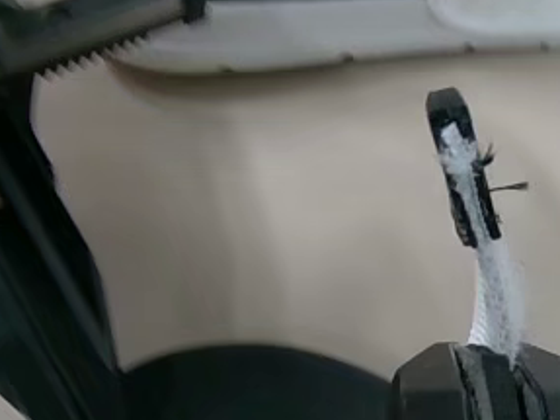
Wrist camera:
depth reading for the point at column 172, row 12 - 17.6 cm
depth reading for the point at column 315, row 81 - 27.6 cm
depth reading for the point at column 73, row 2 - 17.2 cm
